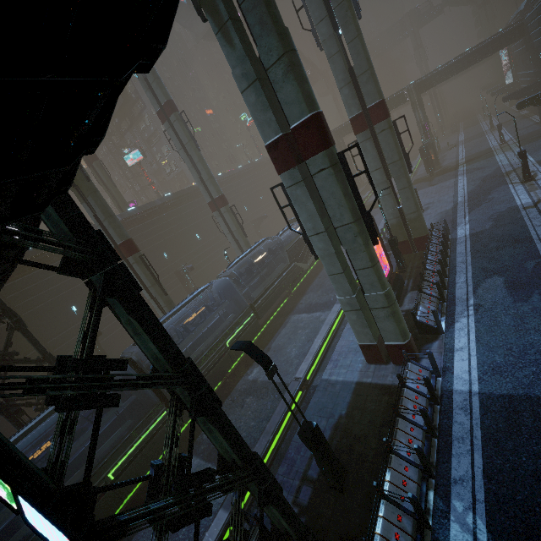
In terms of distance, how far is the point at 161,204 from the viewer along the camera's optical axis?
119 feet

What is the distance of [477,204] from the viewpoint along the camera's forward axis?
2184cm

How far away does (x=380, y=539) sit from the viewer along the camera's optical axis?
21.0 ft

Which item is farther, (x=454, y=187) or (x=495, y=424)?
(x=454, y=187)

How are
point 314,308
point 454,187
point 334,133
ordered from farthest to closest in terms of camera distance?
1. point 334,133
2. point 454,187
3. point 314,308

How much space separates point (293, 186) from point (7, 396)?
8.88 m

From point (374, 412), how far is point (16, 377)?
1048 cm

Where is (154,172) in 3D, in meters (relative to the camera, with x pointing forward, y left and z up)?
(57.66, 24.77, 20.99)

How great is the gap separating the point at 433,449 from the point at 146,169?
215ft

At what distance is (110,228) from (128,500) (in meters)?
15.5

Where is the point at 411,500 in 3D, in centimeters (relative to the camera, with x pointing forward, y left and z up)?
(639, -333, -544)

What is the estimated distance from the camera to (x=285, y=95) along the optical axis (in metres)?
8.35

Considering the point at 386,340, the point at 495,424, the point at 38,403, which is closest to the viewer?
the point at 495,424

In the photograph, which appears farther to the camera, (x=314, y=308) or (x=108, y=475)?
(x=314, y=308)

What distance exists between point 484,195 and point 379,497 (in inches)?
977

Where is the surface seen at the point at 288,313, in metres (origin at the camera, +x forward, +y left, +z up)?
(23.08, -1.55, -3.64)

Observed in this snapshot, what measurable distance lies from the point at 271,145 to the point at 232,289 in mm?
12062

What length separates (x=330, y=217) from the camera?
9633 millimetres

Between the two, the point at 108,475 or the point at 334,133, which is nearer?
the point at 108,475

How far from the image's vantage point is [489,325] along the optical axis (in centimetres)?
1111

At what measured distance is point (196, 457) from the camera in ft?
45.1

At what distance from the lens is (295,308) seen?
23312 mm

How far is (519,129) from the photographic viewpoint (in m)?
35.9
